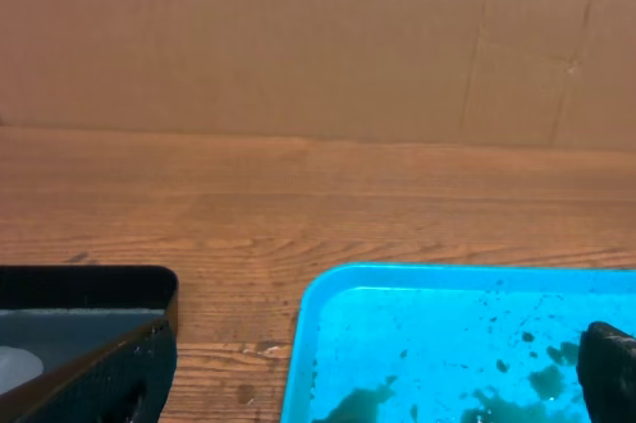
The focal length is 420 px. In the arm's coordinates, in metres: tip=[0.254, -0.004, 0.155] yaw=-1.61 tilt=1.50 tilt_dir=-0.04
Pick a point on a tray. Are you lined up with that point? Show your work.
Tray: pixel (434, 341)
Where the gripper would land if lowered vertically: below the picture
Error right in the picture ≈ 0.056 m
Error up in the picture ≈ 0.141 m
Picture right, in the arm's axes = (cos(yaw), sin(yaw)) = (cos(-1.61), sin(-1.61)) = (-0.039, -0.999)
Picture up, in the arm's axes = (-sin(yaw), cos(yaw)) = (0.999, -0.039)
Move = error right · picture right + error up · picture up = 0.056 · (-0.039, -0.999) + 0.141 · (0.999, -0.039) = (0.139, -0.061) m
New position = tip + move = (0.254, -0.004) + (0.139, -0.061) = (0.393, -0.065) m
Distance to move = √(0.139² + (-0.061)²) = 0.152 m
Lined up (within 0.02 m)? 0.152 ≥ 0.02, so no
